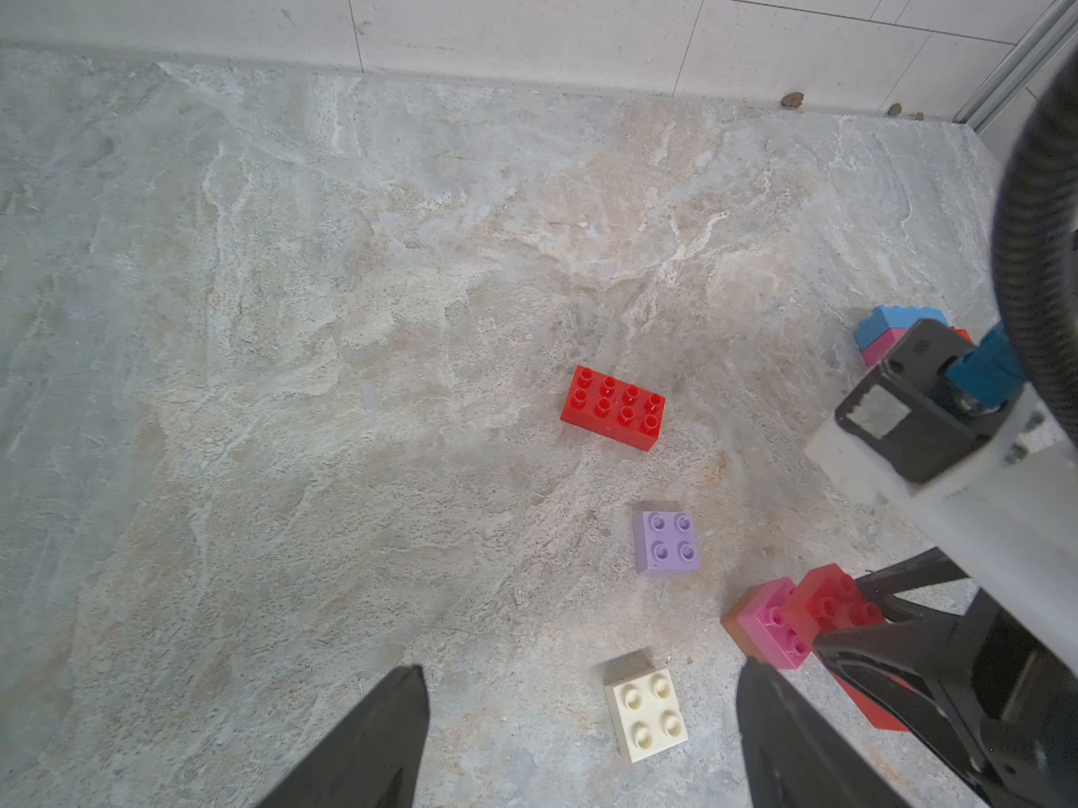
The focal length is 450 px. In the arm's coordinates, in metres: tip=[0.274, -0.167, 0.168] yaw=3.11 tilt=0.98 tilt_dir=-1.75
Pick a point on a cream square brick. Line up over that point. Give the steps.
Cream square brick: pixel (646, 712)
Where the gripper would land: (518, 681)
Gap right in the image: about 0.063 m
Gap up in the image: about -0.013 m
Image right, in the arm's axes = (cos(yaw), sin(yaw)) = (cos(3.11), sin(3.11)) = (-1.000, 0.032)
Image up, in the arm's axes = (-sin(yaw), cos(yaw)) = (-0.032, -1.000)
Move = gap right * image right + gap up * image up = 0.063 * (-1.000, 0.032) + (-0.013) * (-0.032, -1.000) = (-0.063, 0.015) m
Goal = tip + move = (0.274, -0.167) + (-0.063, 0.015) = (0.211, -0.152) m
Length of the move = sqrt((-0.063)^2 + 0.015^2) = 0.065 m
Lined up already (within 0.02 m)? 0.065 >= 0.02, so no
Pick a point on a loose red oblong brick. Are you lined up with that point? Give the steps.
Loose red oblong brick: pixel (613, 407)
Where the gripper would land: (518, 681)
Gap right in the image: about 0.048 m
Gap up in the image: about 0.142 m
Image right, in the arm's axes = (cos(yaw), sin(yaw)) = (cos(3.11), sin(3.11)) = (-1.000, 0.032)
Image up, in the arm's axes = (-sin(yaw), cos(yaw)) = (-0.032, -1.000)
Move = gap right * image right + gap up * image up = 0.048 * (-1.000, 0.032) + 0.142 * (-0.032, -1.000) = (-0.053, -0.140) m
Goal = tip + move = (0.274, -0.167) + (-0.053, -0.140) = (0.221, -0.307) m
Length of the move = sqrt((-0.053)^2 + (-0.140)^2) = 0.150 m
Lined up (within 0.02 m)? 0.150 >= 0.02, so no
